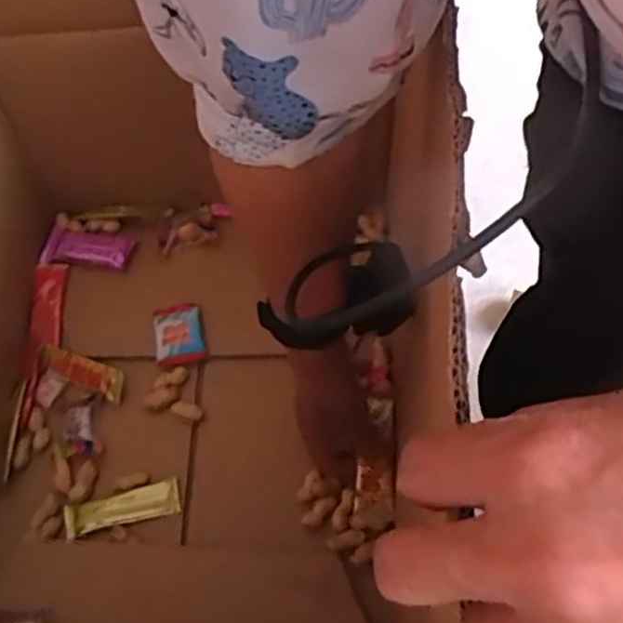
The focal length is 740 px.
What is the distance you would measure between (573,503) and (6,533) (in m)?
0.577

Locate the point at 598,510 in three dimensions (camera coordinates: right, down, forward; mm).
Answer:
(58, 41, 154)

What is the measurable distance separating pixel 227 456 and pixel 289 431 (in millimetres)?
60

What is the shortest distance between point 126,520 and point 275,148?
1.355 ft

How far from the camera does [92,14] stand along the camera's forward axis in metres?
0.583

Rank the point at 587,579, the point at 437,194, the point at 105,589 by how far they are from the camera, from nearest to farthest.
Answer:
the point at 587,579
the point at 437,194
the point at 105,589

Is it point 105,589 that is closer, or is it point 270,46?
point 270,46

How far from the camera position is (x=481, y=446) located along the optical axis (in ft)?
0.577

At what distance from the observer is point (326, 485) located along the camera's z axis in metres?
0.635

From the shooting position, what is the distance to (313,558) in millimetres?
611

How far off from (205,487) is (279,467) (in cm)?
6.9

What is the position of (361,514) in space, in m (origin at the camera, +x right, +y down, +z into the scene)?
(0.041, 0.169, 0.613)

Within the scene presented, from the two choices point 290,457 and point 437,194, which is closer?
point 437,194

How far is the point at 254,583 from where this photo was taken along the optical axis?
0.600 metres

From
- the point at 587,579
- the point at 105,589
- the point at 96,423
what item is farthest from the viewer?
the point at 96,423

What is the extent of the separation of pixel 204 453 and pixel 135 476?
6.6cm

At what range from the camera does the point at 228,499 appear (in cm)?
63.5

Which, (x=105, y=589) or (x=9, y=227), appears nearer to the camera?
(x=105, y=589)

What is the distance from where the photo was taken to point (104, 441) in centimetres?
66.6

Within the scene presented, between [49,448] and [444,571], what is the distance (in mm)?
559

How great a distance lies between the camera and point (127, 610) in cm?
58.4

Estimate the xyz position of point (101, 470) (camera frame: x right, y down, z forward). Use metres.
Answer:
(-0.191, 0.145, 0.655)

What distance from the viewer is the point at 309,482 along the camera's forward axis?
25.05 inches
